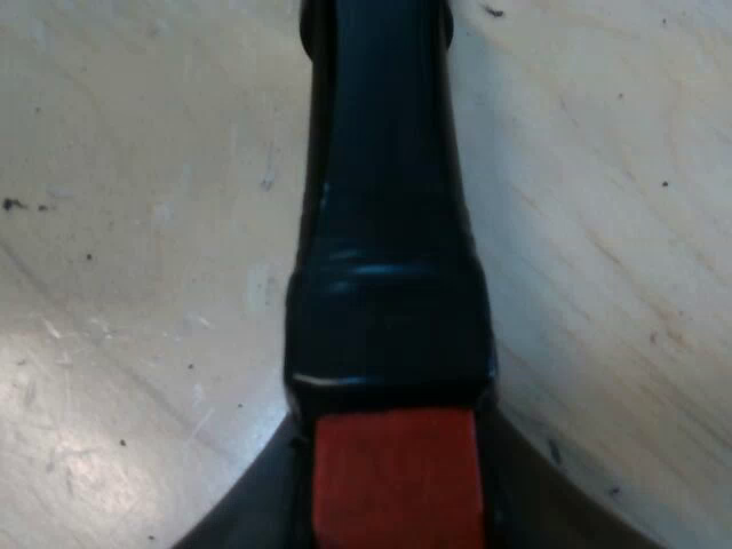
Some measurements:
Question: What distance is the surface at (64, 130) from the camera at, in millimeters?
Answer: approx. 143 mm

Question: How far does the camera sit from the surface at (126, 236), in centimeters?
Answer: approx. 13.8 cm

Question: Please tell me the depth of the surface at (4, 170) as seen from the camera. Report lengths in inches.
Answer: approx. 5.5 in

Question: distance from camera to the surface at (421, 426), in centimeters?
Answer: approx. 8.2 cm

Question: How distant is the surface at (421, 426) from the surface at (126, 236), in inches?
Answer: approx. 3.3 in

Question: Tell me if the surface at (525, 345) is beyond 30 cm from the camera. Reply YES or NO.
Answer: NO

